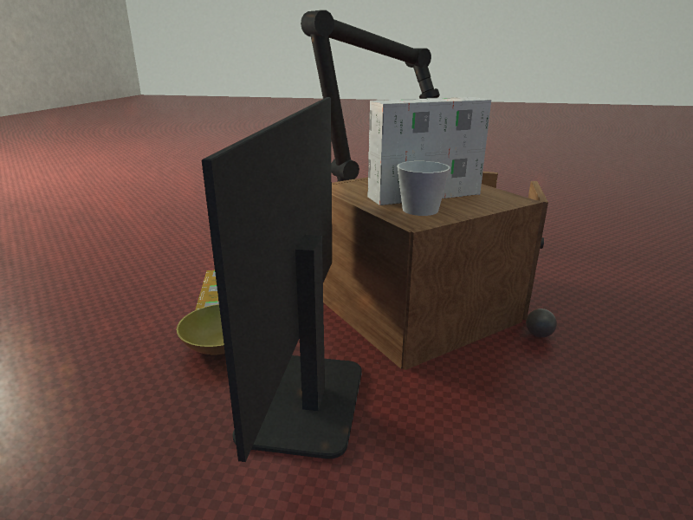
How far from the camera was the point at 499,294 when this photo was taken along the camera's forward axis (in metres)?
0.915

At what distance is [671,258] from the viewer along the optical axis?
4.251ft

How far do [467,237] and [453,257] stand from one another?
0.043m

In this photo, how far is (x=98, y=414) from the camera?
74.0 cm

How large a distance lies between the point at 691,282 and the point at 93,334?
4.495 feet

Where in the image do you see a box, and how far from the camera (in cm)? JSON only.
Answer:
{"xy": [427, 140], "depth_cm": 84.7}

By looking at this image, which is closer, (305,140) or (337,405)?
(305,140)

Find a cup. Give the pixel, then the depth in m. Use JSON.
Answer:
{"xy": [422, 186], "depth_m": 0.784}

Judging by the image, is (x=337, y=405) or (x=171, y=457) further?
(x=337, y=405)

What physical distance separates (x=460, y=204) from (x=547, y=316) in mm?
279

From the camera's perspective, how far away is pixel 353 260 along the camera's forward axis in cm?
90.9

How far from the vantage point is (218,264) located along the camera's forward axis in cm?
39.5

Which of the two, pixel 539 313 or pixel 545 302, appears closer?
pixel 539 313

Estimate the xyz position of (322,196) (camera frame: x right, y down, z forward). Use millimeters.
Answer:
(-40, -107, 796)

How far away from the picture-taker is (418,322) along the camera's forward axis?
819 mm

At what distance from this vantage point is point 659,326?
980mm

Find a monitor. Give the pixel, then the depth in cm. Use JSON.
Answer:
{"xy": [279, 287], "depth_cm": 56.8}

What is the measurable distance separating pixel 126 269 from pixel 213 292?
0.987 ft

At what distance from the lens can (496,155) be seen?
2534 millimetres

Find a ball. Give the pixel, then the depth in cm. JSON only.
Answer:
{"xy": [541, 322], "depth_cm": 91.0}

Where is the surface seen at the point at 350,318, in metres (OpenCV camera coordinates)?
(0.008, 0.120, 0.973)
